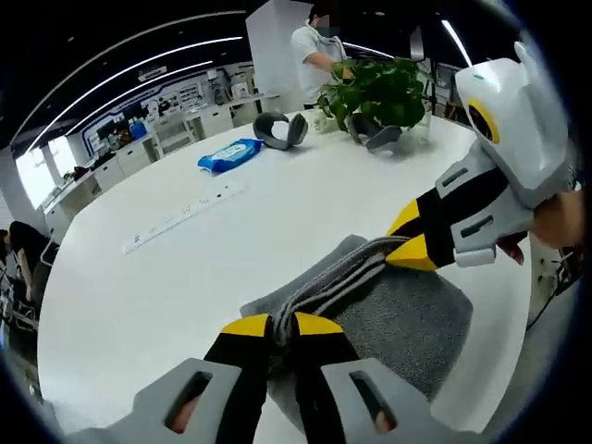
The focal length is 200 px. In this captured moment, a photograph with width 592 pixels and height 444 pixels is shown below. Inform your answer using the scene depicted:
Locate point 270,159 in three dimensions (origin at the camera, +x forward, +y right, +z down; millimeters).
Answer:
(489, -47, -171)

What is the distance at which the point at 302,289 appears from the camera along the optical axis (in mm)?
144

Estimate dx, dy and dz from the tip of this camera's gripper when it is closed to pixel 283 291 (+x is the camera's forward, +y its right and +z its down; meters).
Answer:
(0.058, -0.003, 0.014)

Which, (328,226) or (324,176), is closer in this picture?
(328,226)

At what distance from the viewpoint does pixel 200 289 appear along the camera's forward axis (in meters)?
0.220

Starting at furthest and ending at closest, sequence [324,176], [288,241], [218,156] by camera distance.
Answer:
[218,156], [324,176], [288,241]

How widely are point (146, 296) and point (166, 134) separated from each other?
2490 mm

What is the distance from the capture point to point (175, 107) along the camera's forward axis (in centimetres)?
238.7

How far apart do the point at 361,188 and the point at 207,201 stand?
302 mm

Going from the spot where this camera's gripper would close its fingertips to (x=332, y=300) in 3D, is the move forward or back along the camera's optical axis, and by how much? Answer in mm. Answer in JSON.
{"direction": "forward", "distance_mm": 23}

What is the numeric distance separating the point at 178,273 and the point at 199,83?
6.320 meters

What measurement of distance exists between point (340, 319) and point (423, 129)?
71.2 centimetres

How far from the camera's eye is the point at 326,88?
0.554 metres

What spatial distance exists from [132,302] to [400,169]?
582 mm

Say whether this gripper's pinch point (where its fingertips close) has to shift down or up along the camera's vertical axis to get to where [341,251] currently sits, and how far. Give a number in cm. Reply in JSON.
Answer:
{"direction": "up", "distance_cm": 2.2}

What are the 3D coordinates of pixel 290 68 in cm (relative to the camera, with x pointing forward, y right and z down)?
(216.2, 3.1, -225.6)

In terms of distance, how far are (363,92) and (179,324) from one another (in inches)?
25.52

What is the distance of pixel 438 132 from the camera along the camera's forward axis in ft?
2.178

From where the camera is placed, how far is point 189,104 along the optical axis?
4398 mm

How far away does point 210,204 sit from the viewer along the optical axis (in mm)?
362

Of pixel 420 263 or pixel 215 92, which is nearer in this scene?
pixel 420 263

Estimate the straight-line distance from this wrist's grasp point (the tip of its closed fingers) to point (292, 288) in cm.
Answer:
5.9

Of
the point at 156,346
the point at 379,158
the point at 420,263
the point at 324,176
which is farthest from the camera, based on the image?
the point at 379,158

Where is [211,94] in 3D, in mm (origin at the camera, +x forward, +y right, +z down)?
(2559, -1295, -2185)

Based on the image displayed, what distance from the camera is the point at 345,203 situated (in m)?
0.315

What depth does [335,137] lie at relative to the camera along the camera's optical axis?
1.898 feet

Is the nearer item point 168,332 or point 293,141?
point 168,332
